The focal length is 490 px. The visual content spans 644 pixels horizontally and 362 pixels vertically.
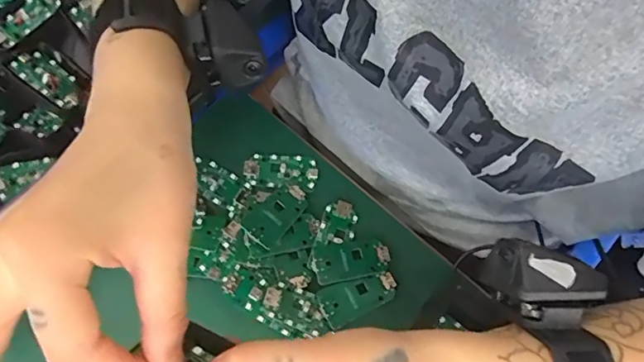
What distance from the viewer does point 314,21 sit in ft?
1.005

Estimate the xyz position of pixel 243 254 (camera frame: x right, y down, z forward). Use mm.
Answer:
(-63, 59, 393)

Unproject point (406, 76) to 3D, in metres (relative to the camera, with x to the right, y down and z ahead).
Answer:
(0.049, -0.060, 0.279)

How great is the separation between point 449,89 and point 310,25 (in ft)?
0.342

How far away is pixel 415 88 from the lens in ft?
0.923

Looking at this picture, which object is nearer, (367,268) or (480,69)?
(480,69)

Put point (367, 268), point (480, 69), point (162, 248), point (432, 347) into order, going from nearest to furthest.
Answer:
point (162, 248) → point (432, 347) → point (480, 69) → point (367, 268)

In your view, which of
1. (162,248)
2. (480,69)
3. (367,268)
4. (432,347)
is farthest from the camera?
(367,268)

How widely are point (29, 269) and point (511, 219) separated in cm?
41.5

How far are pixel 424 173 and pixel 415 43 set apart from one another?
18.8cm

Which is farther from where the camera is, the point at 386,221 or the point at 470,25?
the point at 386,221

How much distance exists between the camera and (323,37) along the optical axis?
31.7 cm

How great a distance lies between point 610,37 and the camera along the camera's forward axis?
0.196 meters

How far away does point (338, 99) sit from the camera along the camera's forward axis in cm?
39.2

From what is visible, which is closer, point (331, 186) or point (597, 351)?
point (597, 351)

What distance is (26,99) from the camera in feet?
1.391

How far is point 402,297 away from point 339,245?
2.61 inches

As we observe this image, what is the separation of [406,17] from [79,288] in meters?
0.199

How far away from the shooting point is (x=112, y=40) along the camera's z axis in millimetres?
247

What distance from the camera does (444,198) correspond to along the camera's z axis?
449mm

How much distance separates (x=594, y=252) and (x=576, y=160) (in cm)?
23.7

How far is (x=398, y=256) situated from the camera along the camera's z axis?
41.4 centimetres

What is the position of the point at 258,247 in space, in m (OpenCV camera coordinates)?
(-0.051, 0.054, 0.392)
